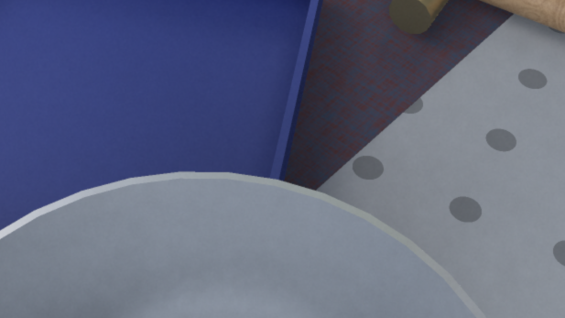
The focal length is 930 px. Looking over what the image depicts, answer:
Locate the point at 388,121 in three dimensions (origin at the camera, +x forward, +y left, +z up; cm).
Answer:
(50.8, -5.8, 2.0)

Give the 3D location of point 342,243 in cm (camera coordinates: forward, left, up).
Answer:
(33.6, -2.1, -3.0)

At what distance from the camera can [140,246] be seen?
35.2cm

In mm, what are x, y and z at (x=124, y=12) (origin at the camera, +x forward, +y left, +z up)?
(551, 94, 87)

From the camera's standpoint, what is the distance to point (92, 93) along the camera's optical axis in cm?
50.7

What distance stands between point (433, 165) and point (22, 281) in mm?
238

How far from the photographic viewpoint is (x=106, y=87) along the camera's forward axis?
510 millimetres

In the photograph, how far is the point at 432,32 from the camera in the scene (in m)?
0.56

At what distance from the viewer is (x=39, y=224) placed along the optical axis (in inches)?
12.49

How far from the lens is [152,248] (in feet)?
1.16

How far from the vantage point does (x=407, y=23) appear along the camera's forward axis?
551 millimetres

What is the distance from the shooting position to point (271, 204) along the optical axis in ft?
1.10

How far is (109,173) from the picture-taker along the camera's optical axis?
471 millimetres
